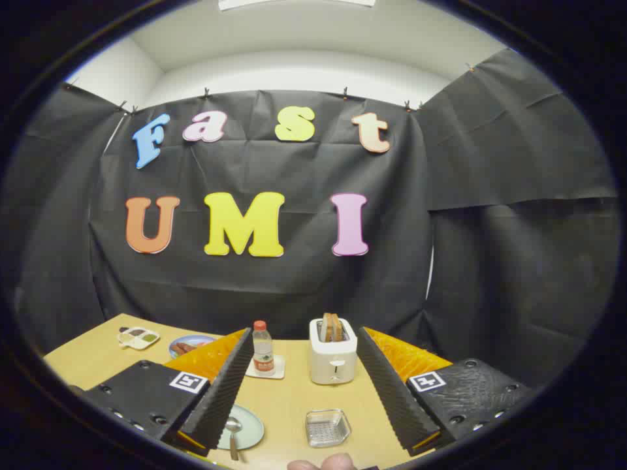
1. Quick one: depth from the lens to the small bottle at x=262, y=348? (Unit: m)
The small bottle at x=262, y=348 sits about 0.461 meters away.
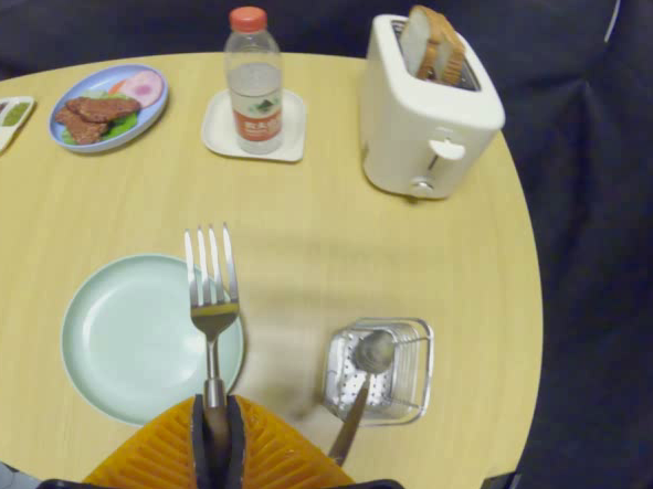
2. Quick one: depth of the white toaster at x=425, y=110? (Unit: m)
The white toaster at x=425, y=110 sits about 0.305 meters away.
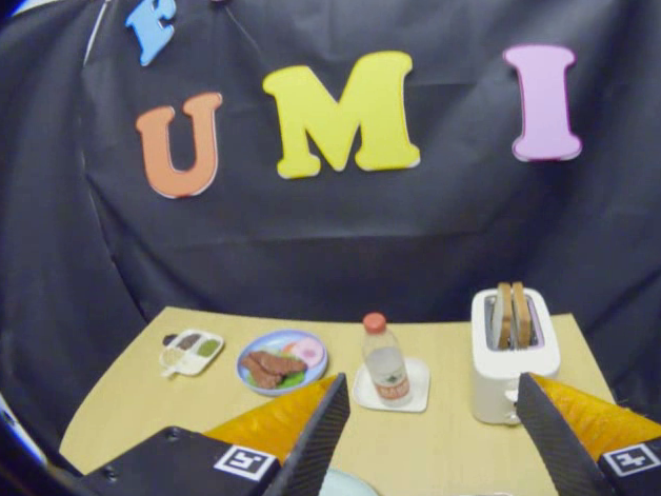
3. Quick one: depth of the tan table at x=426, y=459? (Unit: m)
The tan table at x=426, y=459 sits about 0.406 meters away.
